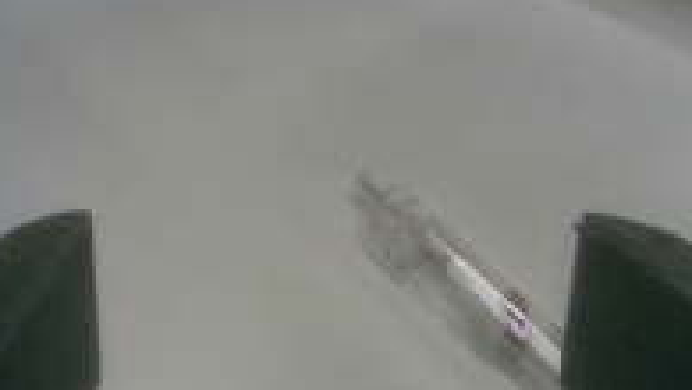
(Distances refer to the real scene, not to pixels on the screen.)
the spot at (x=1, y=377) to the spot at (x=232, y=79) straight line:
20 centimeters.
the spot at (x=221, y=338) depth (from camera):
19 centimeters.
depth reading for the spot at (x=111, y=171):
23 centimeters.
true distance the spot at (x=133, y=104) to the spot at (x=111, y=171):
3 centimeters.
